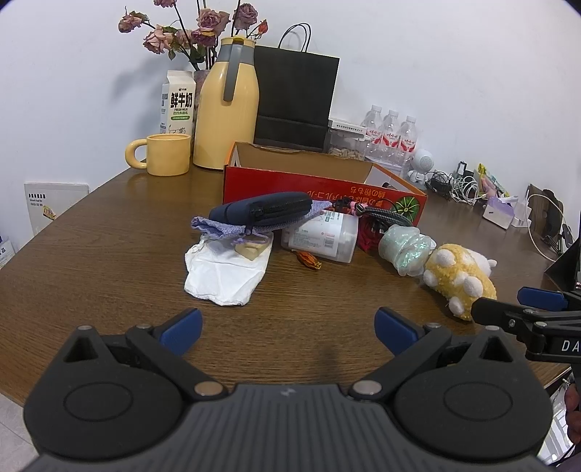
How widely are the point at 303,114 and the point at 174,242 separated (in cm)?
53.1

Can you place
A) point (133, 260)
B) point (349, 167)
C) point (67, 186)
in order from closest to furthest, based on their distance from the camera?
1. point (133, 260)
2. point (349, 167)
3. point (67, 186)

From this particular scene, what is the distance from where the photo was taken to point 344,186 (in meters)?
0.382

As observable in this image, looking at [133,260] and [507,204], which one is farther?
[507,204]

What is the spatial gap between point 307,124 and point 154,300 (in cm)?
61.5

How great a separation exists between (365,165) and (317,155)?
118 mm

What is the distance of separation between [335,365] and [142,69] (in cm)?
93.4

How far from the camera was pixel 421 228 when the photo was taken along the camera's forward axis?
0.482 metres

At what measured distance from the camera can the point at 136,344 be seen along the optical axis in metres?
0.076

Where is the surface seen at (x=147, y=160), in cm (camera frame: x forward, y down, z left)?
(48.8, -17.0, 29.0)

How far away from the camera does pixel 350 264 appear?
0.315 metres

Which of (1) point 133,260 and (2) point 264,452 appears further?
(1) point 133,260

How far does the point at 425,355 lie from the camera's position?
7.2 centimetres

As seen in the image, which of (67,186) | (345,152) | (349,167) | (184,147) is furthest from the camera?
(67,186)

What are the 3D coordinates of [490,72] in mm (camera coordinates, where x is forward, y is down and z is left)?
(671, -658, -781)

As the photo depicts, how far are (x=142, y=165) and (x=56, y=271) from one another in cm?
35.9

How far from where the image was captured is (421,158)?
787 millimetres

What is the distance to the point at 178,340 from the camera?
4.33 inches

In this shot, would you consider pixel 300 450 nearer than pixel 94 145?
Yes

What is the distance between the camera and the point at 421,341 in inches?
3.21

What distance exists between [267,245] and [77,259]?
213 millimetres

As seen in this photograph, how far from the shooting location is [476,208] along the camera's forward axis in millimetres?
788

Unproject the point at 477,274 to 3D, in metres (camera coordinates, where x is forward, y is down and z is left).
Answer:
(0.238, 0.034, -0.202)
